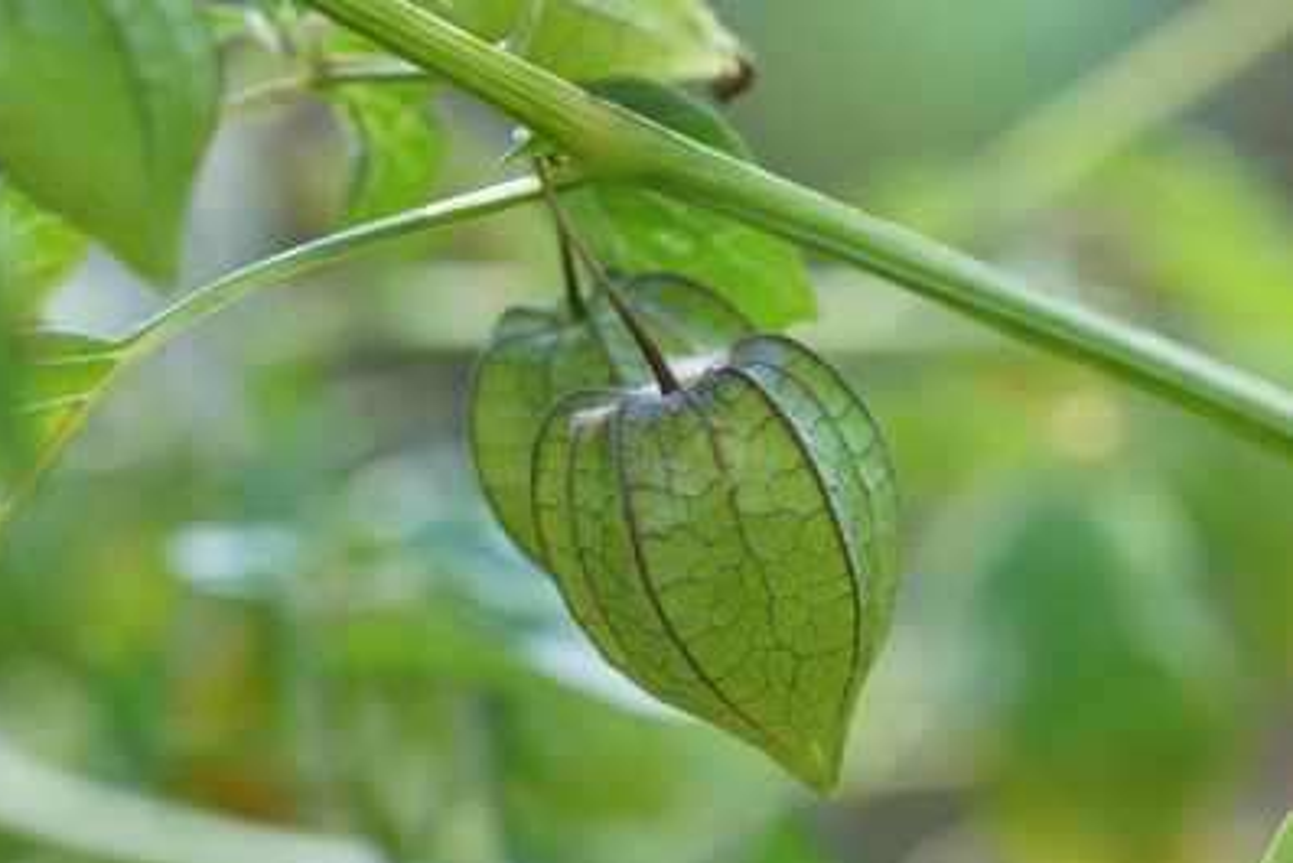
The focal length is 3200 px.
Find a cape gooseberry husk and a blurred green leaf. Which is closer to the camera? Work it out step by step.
Cape gooseberry husk: at (727, 542), depth ≈ 21.9 cm
Blurred green leaf: at (685, 226), depth ≈ 24.7 cm
Depths: 21.9 < 24.7
Answer: cape gooseberry husk
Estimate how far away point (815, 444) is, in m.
0.22
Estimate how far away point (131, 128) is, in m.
0.22
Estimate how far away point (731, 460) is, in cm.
22.0
